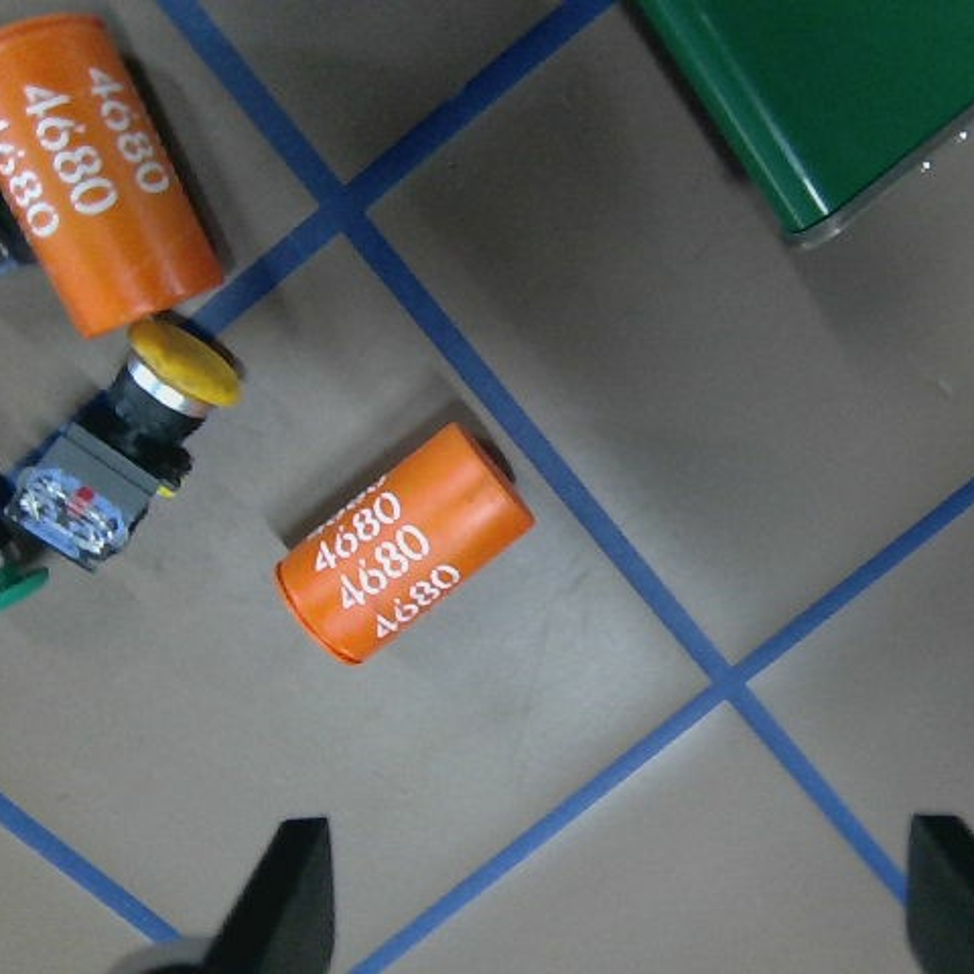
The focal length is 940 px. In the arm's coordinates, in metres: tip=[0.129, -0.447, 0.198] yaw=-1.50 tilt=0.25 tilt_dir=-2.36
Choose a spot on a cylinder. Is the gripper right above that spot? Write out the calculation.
Cylinder: pixel (445, 512)
Spot straight below the gripper: (511, 529)
Gap right in the image ≈ -0.021 m
Gap up in the image ≈ 0.009 m
Image right, in the arm's axes = (cos(yaw), sin(yaw)) = (cos(-1.50), sin(-1.50)) = (0.071, -0.997)
Image up, in the arm's axes = (-sin(yaw), cos(yaw)) = (0.997, 0.071)
Move = gap right × image right + gap up × image up = -0.021 × (0.071, -0.997) + 0.009 × (0.997, 0.071) = (0.007, 0.022) m
Goal = tip + move = (0.129, -0.447) + (0.007, 0.022) = (0.136, -0.425) m
Distance to move = √(0.007² + 0.022²) = 0.023 m
Lined up (within 0.02 m)? 0.023 ≥ 0.02, so no
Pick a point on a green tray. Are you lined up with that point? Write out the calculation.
Green tray: pixel (826, 92)
Spot straight below the gripper: (511, 529)
Gap right in the image ≈ 0.088 m
Gap up in the image ≈ 0.133 m
Image right, in the arm's axes = (cos(yaw), sin(yaw)) = (cos(-1.50), sin(-1.50)) = (0.071, -0.997)
Image up, in the arm's axes = (-sin(yaw), cos(yaw)) = (0.997, 0.071)
Move = gap right × image right + gap up × image up = 0.088 × (0.071, -0.997) + 0.133 × (0.997, 0.071) = (0.139, -0.078) m
Goal = tip + move = (0.129, -0.447) + (0.139, -0.078) = (0.268, -0.525) m
Distance to move = √(0.139² + (-0.078)²) = 0.159 m
Lined up (within 0.02 m)? 0.159 ≥ 0.02, so no
